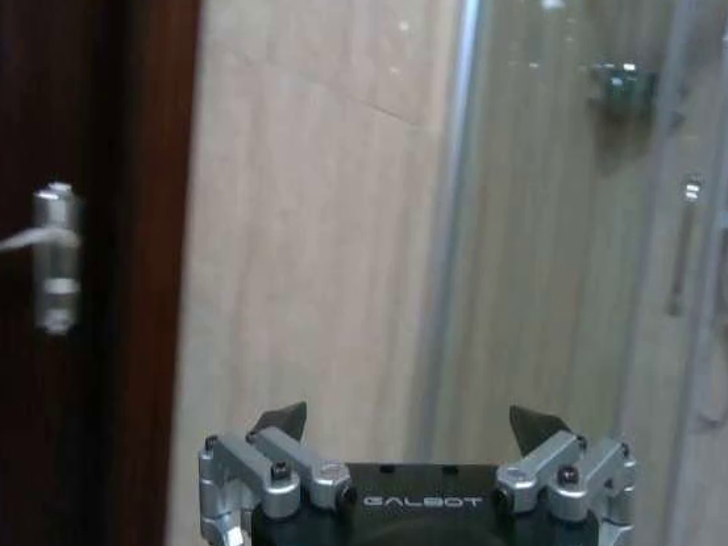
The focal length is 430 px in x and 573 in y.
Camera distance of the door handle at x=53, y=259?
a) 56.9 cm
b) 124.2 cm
a
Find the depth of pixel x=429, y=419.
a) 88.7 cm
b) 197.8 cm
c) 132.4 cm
a
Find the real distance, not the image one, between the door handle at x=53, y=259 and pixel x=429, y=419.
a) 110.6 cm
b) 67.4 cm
b
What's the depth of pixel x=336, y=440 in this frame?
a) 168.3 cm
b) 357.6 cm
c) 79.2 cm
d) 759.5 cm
c
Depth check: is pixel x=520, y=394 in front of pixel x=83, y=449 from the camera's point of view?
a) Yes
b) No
b
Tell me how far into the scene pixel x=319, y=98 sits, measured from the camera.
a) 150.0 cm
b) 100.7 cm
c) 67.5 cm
c
